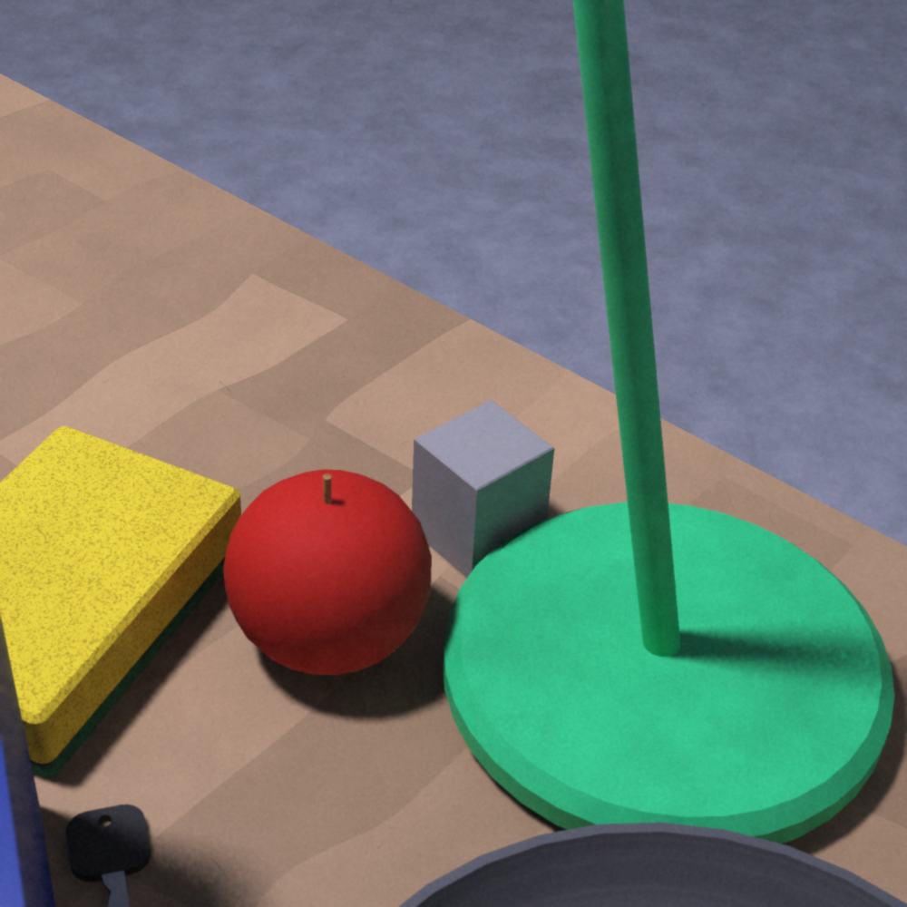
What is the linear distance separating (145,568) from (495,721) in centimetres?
12.2

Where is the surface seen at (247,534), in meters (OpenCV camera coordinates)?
(-0.063, 0.025, 0.505)

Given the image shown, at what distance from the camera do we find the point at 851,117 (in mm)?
2489

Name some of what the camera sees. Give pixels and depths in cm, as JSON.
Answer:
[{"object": "key", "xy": [109, 848], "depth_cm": 47.4}]

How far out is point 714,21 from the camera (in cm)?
271.0

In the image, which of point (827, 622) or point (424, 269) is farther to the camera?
point (424, 269)

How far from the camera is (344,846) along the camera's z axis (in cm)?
48.2

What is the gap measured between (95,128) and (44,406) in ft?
0.676

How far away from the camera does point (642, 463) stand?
46.9cm

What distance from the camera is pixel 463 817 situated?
0.491m

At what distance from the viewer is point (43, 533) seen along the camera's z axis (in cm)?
53.4

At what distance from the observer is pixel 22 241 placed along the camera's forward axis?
0.707m

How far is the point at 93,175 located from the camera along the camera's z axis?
74.9 cm

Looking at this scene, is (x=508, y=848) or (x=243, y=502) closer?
(x=508, y=848)

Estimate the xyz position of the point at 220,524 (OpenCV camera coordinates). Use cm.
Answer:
(-7.7, 2.4, 54.7)

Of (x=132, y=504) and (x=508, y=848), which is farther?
(x=132, y=504)

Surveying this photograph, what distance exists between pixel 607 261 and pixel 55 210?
371mm

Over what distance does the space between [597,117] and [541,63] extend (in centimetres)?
224.3
